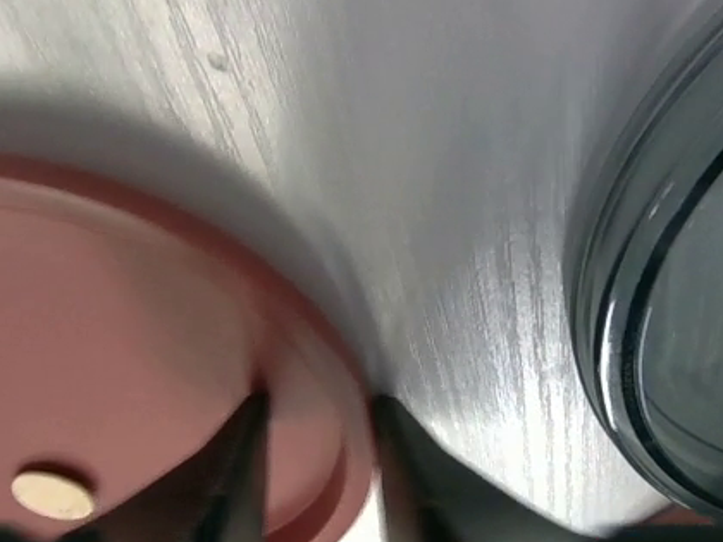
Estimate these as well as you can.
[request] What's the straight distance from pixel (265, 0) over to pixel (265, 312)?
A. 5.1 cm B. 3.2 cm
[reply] A
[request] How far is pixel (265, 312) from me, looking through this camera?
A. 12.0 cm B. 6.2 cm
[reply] A
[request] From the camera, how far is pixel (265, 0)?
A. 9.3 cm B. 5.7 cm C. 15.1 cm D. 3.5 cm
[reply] A
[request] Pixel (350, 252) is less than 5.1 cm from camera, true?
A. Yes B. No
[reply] B
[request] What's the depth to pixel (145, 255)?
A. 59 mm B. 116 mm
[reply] B
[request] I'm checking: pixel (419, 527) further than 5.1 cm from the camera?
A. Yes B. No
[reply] A
